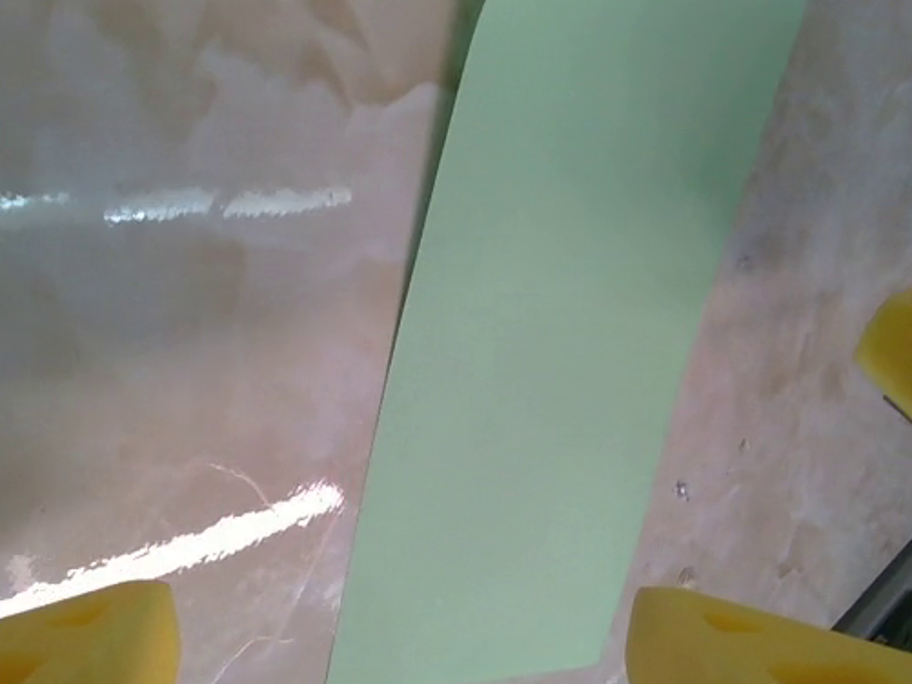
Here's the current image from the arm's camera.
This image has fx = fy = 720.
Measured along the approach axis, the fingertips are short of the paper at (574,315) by 10.3 centimeters.
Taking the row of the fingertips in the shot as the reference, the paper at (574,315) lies above it.
